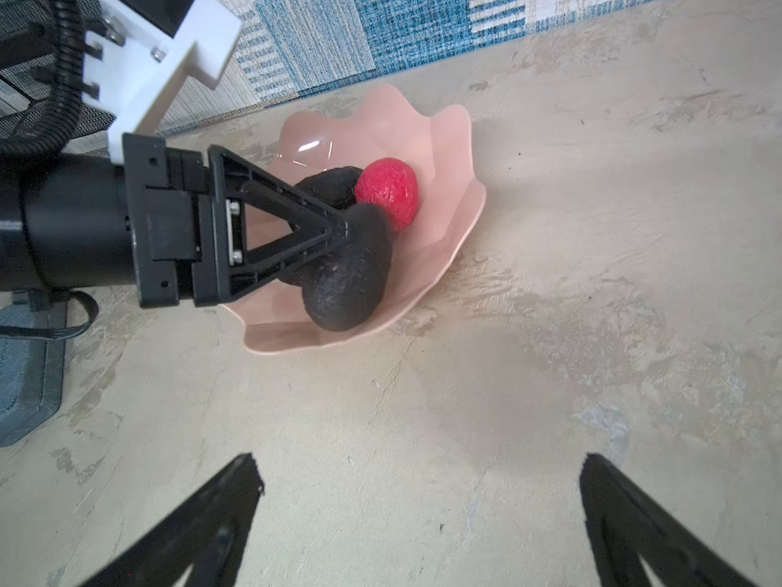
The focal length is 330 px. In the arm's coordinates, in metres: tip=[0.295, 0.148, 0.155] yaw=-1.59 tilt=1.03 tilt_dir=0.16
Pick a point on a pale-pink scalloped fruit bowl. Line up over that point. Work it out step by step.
Pale-pink scalloped fruit bowl: pixel (453, 168)
Where the gripper would land: (477, 490)
Offset right in the picture ≈ 0.006 m (as if seen from straight overhead; perspective puts the point's pixel left of the landing spot)
Offset up in the picture ≈ 0.224 m
Picture right, in the arm's axes = (cos(yaw), sin(yaw)) = (cos(-1.59), sin(-1.59)) = (-0.019, -1.000)
Picture up, in the arm's axes = (-sin(yaw), cos(yaw)) = (1.000, -0.019)
Move = offset right × picture right + offset up × picture up = 0.006 × (-0.019, -1.000) + 0.224 × (1.000, -0.019) = (0.224, -0.010) m
New position = tip + move = (0.295, 0.148) + (0.224, -0.010) = (0.519, 0.138) m
Length of the move = √(0.224² + (-0.010)²) = 0.224 m
Lined up before the move (within 0.02 m)? 0.224 ≥ 0.02, so no
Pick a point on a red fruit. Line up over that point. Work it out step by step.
Red fruit: pixel (387, 196)
Where the gripper would land: (477, 490)
Offset right in the picture ≈ -0.048 m
Offset up in the picture ≈ 0.194 m
Picture right, in the arm's axes = (cos(yaw), sin(yaw)) = (cos(-1.59), sin(-1.59)) = (-0.019, -1.000)
Picture up, in the arm's axes = (-sin(yaw), cos(yaw)) = (1.000, -0.019)
Move = offset right × picture right + offset up × picture up = -0.048 × (-0.019, -1.000) + 0.194 × (1.000, -0.019) = (0.195, 0.044) m
New position = tip + move = (0.295, 0.148) + (0.195, 0.044) = (0.490, 0.192) m
Length of the move = √(0.195² + 0.044²) = 0.200 m
Lined up before the move (within 0.02 m)? 0.200 ≥ 0.02, so no
